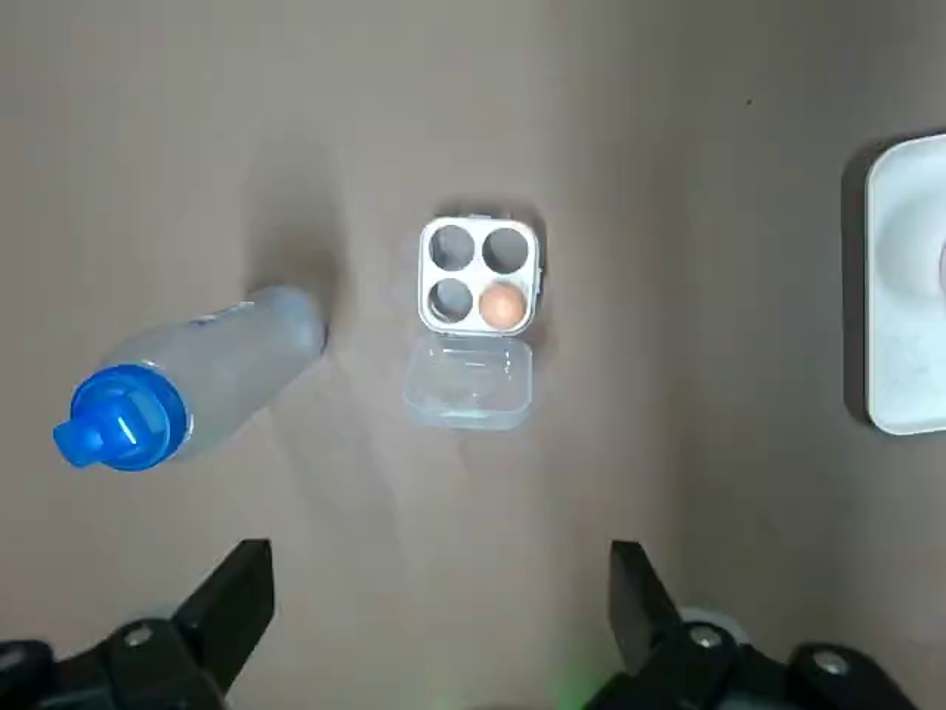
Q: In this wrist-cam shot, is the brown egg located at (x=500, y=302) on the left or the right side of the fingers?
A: right
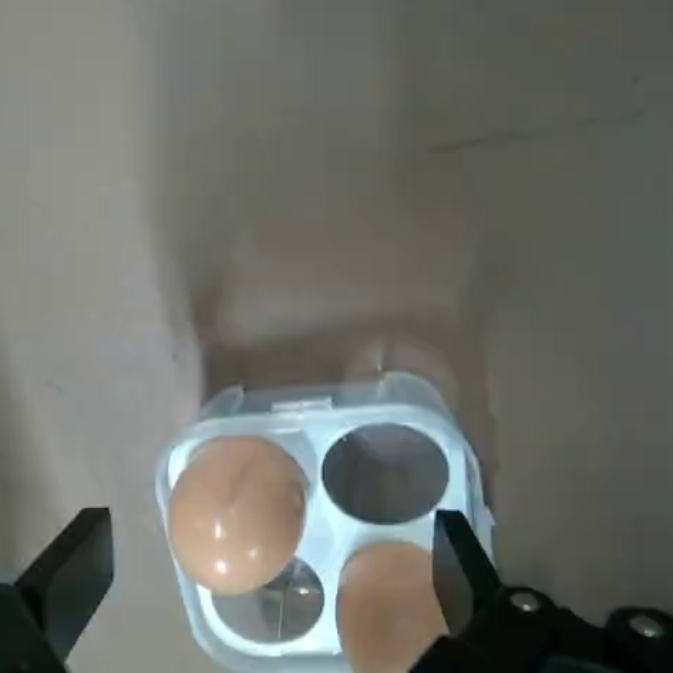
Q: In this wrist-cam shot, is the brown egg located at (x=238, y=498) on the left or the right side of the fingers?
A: left
